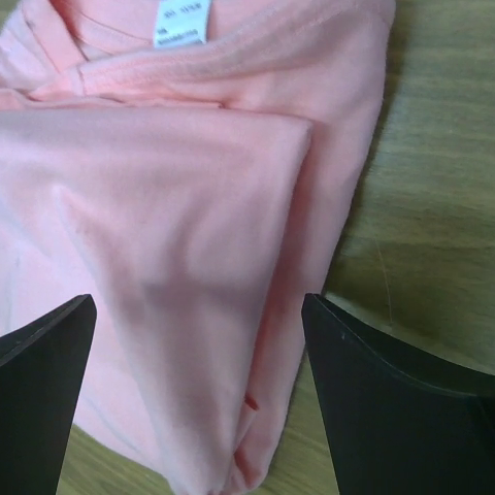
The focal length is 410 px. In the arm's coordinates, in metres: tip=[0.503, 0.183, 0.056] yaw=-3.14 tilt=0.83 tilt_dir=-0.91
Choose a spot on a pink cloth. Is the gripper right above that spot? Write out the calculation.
Pink cloth: pixel (172, 185)
Where the gripper would land: (208, 296)
Error right in the picture ≈ -0.014 m
Error up in the picture ≈ 0.042 m
Picture right, in the arm's axes = (cos(yaw), sin(yaw)) = (cos(-3.14), sin(-3.14)) = (-1.000, -0.002)
Picture up, in the arm's axes = (-sin(yaw), cos(yaw)) = (0.002, -1.000)
Move = error right * picture right + error up * picture up = -0.014 * (-1.000, -0.002) + 0.042 * (0.002, -1.000) = (0.014, -0.042) m
Goal = tip + move = (0.503, 0.183) + (0.014, -0.042) = (0.517, 0.141) m
Distance to move = sqrt(0.014^2 + (-0.042)^2) = 0.044 m
Lined up (within 0.02 m)? 0.044 >= 0.02, so no
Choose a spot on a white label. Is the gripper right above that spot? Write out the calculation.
White label: pixel (182, 23)
Where the gripper would land: (208, 296)
Error right in the picture ≈ -0.025 m
Error up in the picture ≈ 0.103 m
Picture right, in the arm's axes = (cos(yaw), sin(yaw)) = (cos(-3.14), sin(-3.14)) = (-1.000, -0.002)
Picture up, in the arm's axes = (-sin(yaw), cos(yaw)) = (0.002, -1.000)
Move = error right * picture right + error up * picture up = -0.025 * (-1.000, -0.002) + 0.103 * (0.002, -1.000) = (0.025, -0.103) m
Goal = tip + move = (0.503, 0.183) + (0.025, -0.103) = (0.528, 0.080) m
Distance to move = sqrt(0.025^2 + (-0.103)^2) = 0.106 m
Lined up (within 0.02 m)? 0.106 >= 0.02, so no
